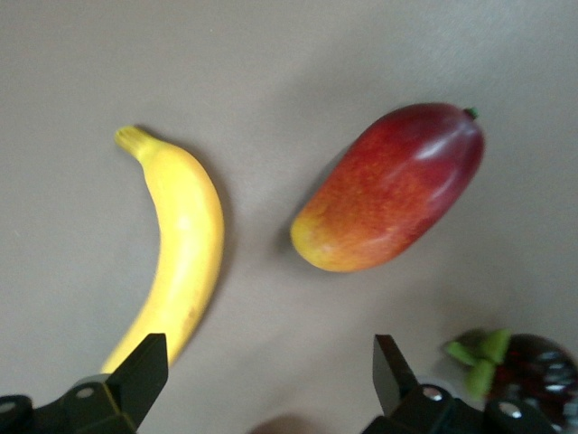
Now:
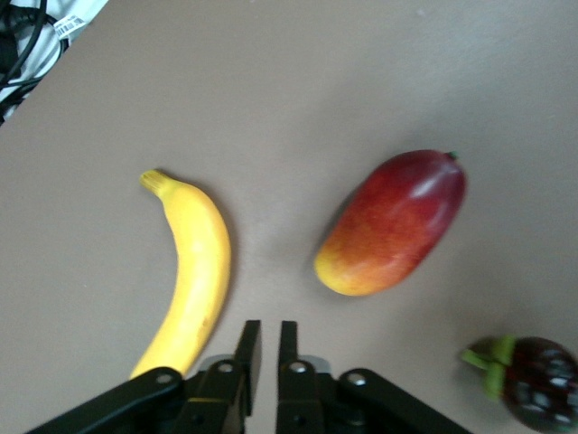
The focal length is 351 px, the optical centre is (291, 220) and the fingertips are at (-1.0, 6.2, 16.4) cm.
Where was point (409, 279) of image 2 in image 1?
[400, 258]
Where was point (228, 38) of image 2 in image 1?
out of view
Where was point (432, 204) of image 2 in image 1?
[441, 169]
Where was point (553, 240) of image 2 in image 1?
[567, 226]
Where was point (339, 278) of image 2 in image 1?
[318, 249]
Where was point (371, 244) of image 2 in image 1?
[362, 211]
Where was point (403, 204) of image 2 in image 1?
[406, 166]
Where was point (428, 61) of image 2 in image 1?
out of view
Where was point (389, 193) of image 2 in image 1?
[391, 150]
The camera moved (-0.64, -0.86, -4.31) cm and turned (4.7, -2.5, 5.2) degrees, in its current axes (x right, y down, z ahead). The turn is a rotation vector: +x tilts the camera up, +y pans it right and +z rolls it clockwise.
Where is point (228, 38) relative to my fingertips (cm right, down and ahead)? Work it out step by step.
Same point in image 1: out of view, so can't triangulate
Depth ~ 27.7 cm
Right of the camera ~ -5.1 cm
Down from the camera ~ -14.5 cm
From the fingertips = (right, down, depth) - fingertips = (-5.1, -14.5, 27.7) - (-1.0, 6.2, 16.4) = (-4.1, -20.7, 11.3) cm
Between the fingers? no
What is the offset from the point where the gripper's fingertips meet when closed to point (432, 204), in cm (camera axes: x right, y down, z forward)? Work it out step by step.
Same point in image 1: (441, 169)
Lens distortion: small
Without the rotation = (441, 169) rotated by (-4.7, 2.5, -5.2) degrees = (454, 183)
Disparity in x = 454 - 432 = 22 px
Pixels from centre = 454 - 291 = 163 px
Depth = (focal length * move right - pixels from centre * move ahead) / disparity = (351 * (-0.64) - 163 * (-4.31)) / 22 = (-224.64 - (-702.53)) / 22 = 477.89 / 22 = 21.7 cm
Right of the camera = (x - centre x) * depth / focal length = (432 - 291) * 21.7 / 351 = 8.7 cm
Down from the camera = (y - centre y) * depth / focal length = (204 - 220) * 21.7 / 351 = -1.0 cm
From the fingertips = (right, down, depth) - fingertips = (8.7, -1.0, 21.7) - (-1.0, 6.2, 16.4) = (9.7, -7.2, 5.3) cm
Between the fingers? no
